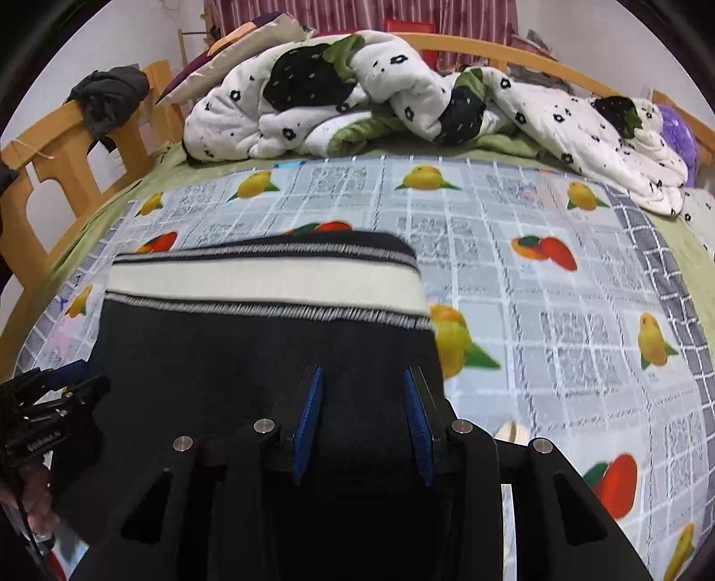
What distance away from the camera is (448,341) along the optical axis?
19.1 centimetres

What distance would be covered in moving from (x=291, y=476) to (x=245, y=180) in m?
0.425

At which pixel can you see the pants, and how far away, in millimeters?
(250,352), 135 millimeters

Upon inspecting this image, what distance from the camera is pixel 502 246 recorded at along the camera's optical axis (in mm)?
247

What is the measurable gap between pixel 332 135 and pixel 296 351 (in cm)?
38.2

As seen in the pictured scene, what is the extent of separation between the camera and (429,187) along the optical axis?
319 millimetres

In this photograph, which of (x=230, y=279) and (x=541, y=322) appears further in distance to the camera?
(x=541, y=322)

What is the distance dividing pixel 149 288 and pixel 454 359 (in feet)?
0.778

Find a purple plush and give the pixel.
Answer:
[679,130]

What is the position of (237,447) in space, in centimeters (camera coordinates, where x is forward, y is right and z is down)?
(6.5, -3.5, 4.0)

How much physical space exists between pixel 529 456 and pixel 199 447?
0.099 metres

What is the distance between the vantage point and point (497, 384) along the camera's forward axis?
166 mm

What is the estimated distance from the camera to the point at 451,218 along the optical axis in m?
0.279

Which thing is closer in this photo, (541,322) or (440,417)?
(440,417)

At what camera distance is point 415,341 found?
0.420ft

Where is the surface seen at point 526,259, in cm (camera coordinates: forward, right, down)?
(23.4, 16.1, -4.5)

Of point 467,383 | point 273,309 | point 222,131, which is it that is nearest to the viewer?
point 273,309

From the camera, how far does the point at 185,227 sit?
0.326 m

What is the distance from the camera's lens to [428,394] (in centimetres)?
9.6
